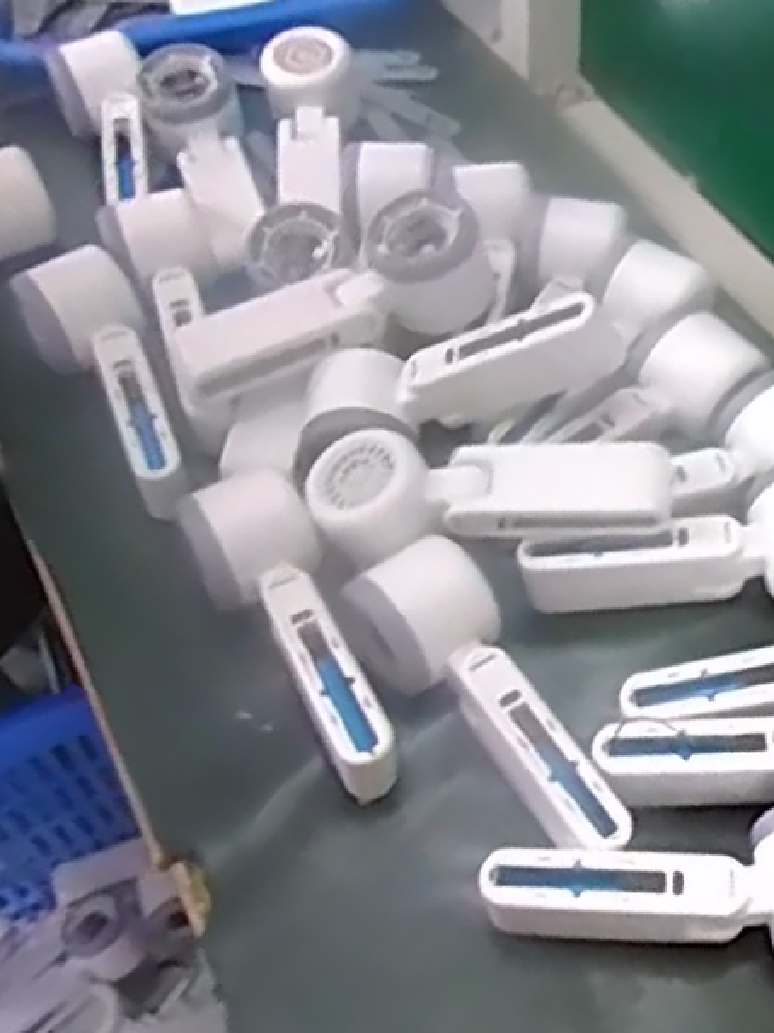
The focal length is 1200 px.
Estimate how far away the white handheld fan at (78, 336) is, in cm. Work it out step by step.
Endpoints: (45, 261), (174, 516)
True span ≈ 14.6 cm
Apparent span = √((174 − 45)² + (516 − 261)²) = 286 px
Depth = focal length × true span ÷ apparent span = 1200 × 14.6 ÷ 286 = 61.3 cm
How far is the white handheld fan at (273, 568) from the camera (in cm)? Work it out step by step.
Endpoints: (226, 477), (366, 804)
True span ≈ 15.9 cm
Apparent span = √((366 − 226)² + (804 − 477)²) = 356 px
Depth = focal length × true span ÷ apparent span = 1200 × 15.9 ÷ 356 = 53.6 cm
